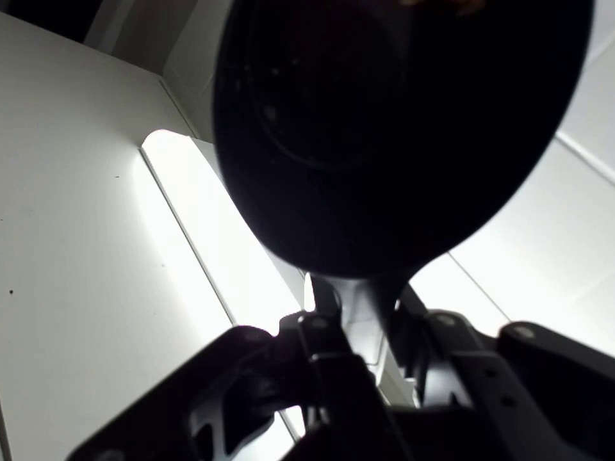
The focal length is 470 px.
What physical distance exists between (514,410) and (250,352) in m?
0.05

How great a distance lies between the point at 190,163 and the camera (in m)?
0.46

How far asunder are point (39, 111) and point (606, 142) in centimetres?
43.4

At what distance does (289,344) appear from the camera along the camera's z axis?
0.12 meters

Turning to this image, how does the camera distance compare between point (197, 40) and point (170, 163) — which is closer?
point (170, 163)

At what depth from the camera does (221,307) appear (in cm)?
37.0

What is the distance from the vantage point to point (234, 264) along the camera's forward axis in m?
0.40

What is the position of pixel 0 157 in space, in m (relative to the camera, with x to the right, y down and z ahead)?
(-0.218, -0.052, 0.319)

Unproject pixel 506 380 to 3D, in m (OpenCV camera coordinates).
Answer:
(0.039, 0.030, 0.096)

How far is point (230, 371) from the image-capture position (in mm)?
101

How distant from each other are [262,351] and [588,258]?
0.993 ft

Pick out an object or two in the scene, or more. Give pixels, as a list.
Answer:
- measuring cup (398, 129)

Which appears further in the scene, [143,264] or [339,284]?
[143,264]

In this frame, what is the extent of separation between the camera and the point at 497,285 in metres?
0.37

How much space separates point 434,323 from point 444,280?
28.1 cm

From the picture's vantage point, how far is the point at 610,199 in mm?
327

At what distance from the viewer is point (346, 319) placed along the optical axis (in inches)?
5.41

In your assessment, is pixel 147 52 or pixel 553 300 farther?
pixel 147 52
